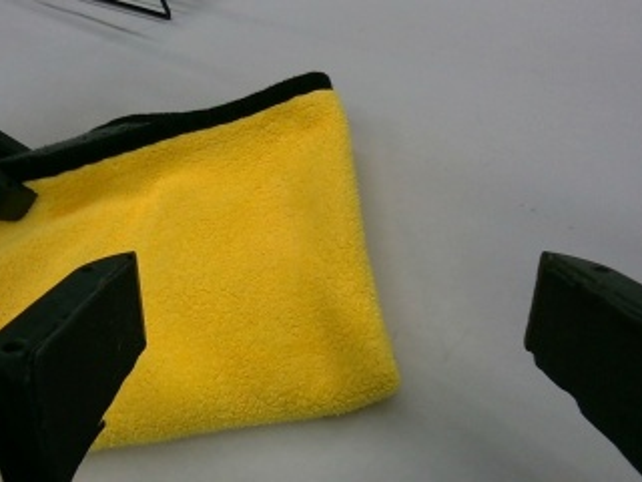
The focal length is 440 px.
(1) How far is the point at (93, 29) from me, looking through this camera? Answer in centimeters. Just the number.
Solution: 36.3
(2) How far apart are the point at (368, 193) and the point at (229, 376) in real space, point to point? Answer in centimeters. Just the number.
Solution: 10.2
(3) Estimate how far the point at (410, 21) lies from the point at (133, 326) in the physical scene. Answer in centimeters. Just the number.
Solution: 27.5
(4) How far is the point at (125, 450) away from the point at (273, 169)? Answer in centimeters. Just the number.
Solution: 13.1
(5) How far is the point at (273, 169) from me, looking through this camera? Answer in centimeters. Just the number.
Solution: 20.7
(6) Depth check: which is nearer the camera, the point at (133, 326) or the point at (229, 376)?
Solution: point at (133, 326)
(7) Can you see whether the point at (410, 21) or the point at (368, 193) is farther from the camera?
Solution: point at (410, 21)
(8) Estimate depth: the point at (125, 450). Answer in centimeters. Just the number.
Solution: 14.9
